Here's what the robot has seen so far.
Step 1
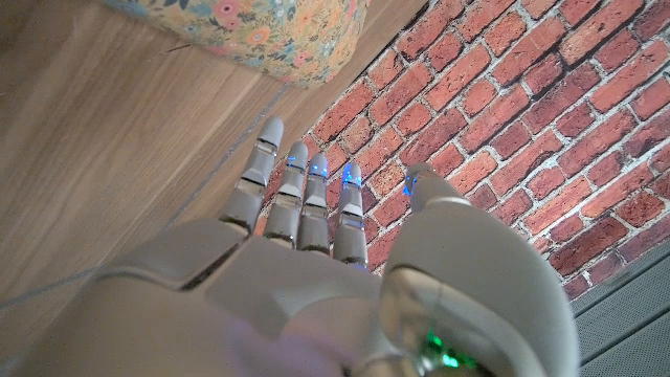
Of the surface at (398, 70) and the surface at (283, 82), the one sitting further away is the surface at (398, 70).
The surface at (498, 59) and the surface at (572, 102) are 20.5 centimetres apart.
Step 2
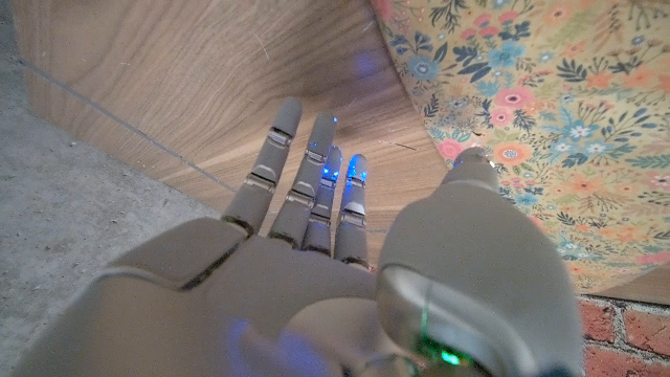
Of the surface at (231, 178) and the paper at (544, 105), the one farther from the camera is the surface at (231, 178).
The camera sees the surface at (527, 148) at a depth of 18.6 centimetres.
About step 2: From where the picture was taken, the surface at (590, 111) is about 14.9 centimetres away.
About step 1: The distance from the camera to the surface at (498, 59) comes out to 58.3 centimetres.
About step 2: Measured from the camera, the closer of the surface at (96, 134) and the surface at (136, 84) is the surface at (136, 84).
